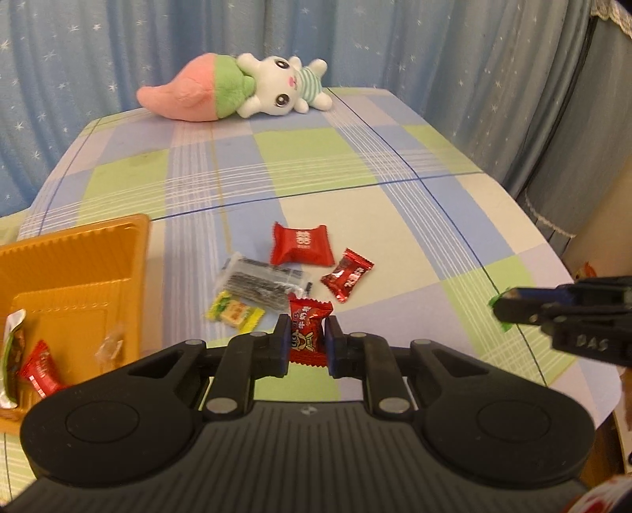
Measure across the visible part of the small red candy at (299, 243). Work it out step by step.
Real span ≈ 5.9 cm
Edges: (274, 243), (329, 244)
Span in the image = √((329 - 274)² + (244 - 243)²) = 55 px
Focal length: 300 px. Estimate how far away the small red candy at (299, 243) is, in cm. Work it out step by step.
Depth = focal length × real span / span in the image = 300 × 5.9 / 55 = 32.2 cm
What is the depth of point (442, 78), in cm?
78.1
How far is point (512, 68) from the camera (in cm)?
78.9
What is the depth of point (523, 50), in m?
0.719
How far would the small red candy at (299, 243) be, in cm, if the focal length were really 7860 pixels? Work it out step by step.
Depth = focal length × real span / span in the image = 7860 × 5.9 / 55 = 843.2 cm
